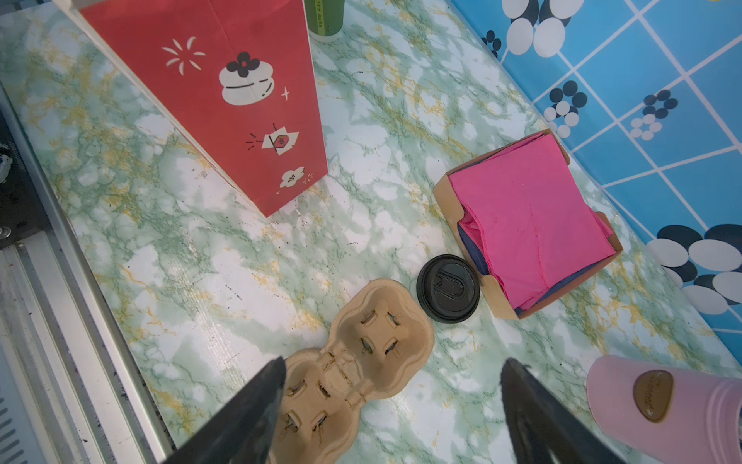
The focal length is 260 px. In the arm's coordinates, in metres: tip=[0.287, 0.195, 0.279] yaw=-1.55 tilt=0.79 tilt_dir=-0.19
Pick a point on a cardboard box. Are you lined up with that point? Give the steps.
Cardboard box: at (498, 298)
Going straight down, the gripper lands at: (346, 333)
Offset right in the picture ≈ 0.207 m
Offset up in the picture ≈ 0.042 m
Picture right, in the arm's axes = (cos(yaw), sin(yaw)) = (cos(-1.55), sin(-1.55)) = (0.021, -1.000)
Picture up, in the arm's axes = (-sin(yaw), cos(yaw)) = (1.000, 0.021)
Move = offset right × picture right + offset up × picture up = 0.207 × (0.021, -1.000) + 0.042 × (1.000, 0.021) = (0.046, -0.206) m
Target = tip + move = (0.287, 0.195) + (0.046, -0.206) = (0.333, -0.011) m
Length of the move = √(0.046² + (-0.206)²) = 0.211 m
Lined up (within 0.02 m)? 0.211 ≥ 0.02, so no
